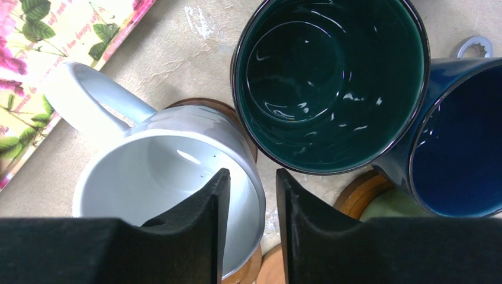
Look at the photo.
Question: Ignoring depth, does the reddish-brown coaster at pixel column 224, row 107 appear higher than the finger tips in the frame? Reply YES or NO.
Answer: YES

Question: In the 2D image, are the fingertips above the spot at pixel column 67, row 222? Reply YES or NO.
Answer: YES

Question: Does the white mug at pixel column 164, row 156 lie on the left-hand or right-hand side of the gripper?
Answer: left

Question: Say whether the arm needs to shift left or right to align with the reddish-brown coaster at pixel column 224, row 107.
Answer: left

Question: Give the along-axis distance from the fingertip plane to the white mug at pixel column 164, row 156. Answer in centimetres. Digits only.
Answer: 3.4

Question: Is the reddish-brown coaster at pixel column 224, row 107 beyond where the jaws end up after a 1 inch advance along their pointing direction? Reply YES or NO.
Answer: YES

